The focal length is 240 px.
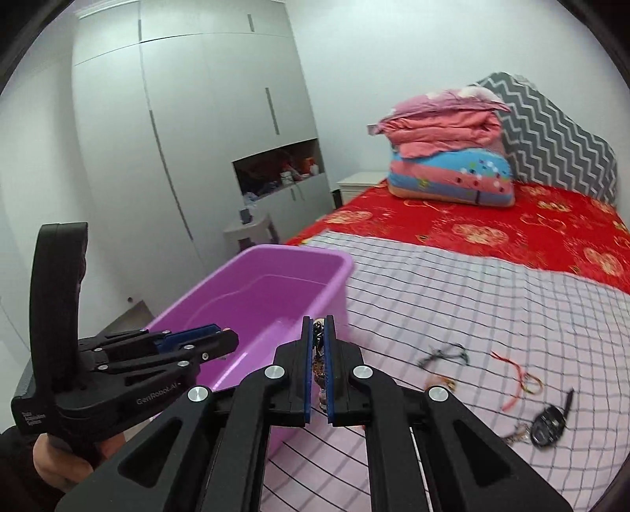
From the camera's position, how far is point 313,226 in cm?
104.8

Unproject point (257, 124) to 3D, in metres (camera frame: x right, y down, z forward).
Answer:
(-0.483, -1.176, 1.688)

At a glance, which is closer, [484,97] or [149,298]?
[484,97]

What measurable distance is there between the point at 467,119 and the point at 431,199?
0.452 meters

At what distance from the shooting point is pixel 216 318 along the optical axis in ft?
1.436

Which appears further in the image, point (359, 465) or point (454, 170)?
point (454, 170)

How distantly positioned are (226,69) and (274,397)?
2131mm

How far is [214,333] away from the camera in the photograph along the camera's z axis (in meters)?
0.173

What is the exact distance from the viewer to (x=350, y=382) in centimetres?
7.5

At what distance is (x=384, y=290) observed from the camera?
22.71 inches

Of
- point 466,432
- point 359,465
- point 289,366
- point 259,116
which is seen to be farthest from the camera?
point 259,116

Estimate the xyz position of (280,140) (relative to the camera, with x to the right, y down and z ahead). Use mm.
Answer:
(-315, -1121, 1901)

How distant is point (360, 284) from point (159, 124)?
5.210ft

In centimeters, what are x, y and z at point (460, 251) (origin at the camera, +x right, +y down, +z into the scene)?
(44.6, -5.2, 65.2)

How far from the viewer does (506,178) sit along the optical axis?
74.6 cm

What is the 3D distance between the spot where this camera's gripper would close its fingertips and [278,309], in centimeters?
43.5

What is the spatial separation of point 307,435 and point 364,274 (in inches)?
17.45

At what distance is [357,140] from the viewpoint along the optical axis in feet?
6.538

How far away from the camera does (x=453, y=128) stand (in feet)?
2.647

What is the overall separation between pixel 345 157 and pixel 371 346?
2.149 meters

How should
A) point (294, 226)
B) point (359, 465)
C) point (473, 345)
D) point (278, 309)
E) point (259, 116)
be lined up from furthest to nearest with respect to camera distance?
point (294, 226), point (259, 116), point (278, 309), point (473, 345), point (359, 465)

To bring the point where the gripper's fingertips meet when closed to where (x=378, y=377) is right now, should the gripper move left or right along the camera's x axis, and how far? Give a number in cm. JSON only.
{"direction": "right", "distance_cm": 2.0}

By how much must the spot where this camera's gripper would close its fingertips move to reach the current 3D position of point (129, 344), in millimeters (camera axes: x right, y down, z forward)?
(-144, 21, 8)

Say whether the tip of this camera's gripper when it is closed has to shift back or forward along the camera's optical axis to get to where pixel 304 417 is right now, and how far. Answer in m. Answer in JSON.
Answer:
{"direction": "back", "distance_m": 0.065}

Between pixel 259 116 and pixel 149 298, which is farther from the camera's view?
pixel 259 116

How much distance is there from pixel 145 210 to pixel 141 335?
1.515 m

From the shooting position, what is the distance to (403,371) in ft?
1.235
